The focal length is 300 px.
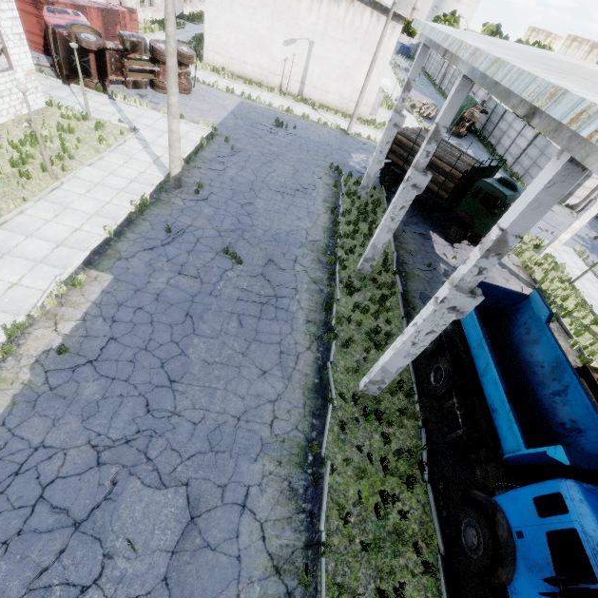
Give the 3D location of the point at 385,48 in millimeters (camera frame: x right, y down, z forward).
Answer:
(7480, -21694, 26161)

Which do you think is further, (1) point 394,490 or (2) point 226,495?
(1) point 394,490

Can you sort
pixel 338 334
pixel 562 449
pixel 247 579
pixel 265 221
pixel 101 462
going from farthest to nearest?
1. pixel 265 221
2. pixel 338 334
3. pixel 101 462
4. pixel 247 579
5. pixel 562 449

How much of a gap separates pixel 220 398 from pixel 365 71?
1231 inches

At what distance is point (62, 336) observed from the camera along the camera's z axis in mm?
8513

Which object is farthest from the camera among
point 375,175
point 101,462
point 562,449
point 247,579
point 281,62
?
point 281,62

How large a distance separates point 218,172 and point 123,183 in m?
4.78

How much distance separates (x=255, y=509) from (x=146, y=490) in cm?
244

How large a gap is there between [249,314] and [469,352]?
24.4ft

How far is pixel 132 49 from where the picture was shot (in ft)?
62.9

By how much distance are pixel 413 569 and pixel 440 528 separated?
135 centimetres

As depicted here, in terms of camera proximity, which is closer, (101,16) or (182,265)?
(182,265)

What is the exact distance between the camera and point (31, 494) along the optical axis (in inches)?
245

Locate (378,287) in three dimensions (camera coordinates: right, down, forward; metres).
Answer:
(3.52, -0.50, 13.38)

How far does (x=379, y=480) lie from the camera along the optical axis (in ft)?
26.7

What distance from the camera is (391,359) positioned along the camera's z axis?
833cm

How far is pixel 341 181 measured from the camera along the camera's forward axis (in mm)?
19483

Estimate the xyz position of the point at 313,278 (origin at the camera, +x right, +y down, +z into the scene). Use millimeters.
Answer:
(602, -882, 12821)

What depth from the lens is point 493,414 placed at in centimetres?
778

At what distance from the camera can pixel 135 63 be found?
2012cm

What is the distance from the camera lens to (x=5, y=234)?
33.7 ft

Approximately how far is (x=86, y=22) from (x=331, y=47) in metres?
18.5

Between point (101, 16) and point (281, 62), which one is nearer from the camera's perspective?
point (101, 16)
